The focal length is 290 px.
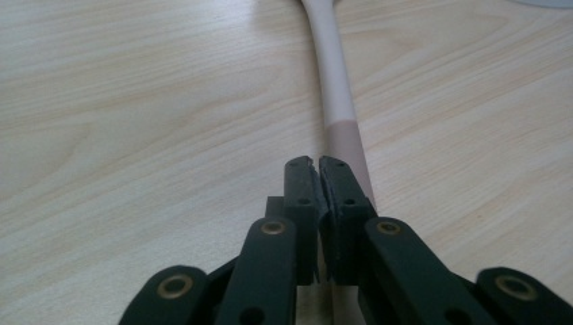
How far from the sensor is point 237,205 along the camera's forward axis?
12.5 cm

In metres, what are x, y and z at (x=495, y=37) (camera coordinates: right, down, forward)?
(0.135, -0.081, 0.188)

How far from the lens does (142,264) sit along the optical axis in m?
0.112

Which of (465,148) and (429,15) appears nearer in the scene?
(465,148)

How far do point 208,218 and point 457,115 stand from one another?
138mm

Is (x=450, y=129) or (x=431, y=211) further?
(x=450, y=129)

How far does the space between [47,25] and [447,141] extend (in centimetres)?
22.3

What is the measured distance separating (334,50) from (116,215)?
0.423 feet

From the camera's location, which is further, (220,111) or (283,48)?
(283,48)

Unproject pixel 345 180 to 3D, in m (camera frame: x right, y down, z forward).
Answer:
(0.017, 0.005, 0.085)

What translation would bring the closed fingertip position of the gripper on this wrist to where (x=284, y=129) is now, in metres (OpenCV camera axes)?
(-0.011, -0.024, 0.030)

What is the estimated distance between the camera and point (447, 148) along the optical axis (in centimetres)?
14.7

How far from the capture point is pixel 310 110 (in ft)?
0.490

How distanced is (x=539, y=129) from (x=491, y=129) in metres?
0.029

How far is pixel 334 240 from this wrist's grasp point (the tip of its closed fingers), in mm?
39

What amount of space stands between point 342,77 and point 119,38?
0.123 metres

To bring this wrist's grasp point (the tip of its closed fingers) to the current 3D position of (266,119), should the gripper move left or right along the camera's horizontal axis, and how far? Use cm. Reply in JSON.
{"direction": "left", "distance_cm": 1.9}

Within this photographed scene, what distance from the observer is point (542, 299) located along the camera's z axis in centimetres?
5.2

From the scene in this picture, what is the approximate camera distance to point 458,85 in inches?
6.56

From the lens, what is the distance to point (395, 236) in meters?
0.067

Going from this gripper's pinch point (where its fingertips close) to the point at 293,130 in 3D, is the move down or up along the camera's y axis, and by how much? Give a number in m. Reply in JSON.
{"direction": "up", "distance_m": 0.023}

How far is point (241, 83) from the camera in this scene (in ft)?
0.502

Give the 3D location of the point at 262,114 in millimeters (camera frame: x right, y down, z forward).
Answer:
(-12, -24, 146)

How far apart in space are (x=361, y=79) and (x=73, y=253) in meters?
0.155

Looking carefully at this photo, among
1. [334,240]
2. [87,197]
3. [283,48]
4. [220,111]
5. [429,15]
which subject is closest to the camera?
[334,240]

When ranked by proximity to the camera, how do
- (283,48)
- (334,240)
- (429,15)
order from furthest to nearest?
1. (429,15)
2. (283,48)
3. (334,240)

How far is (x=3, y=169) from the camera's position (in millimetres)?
124
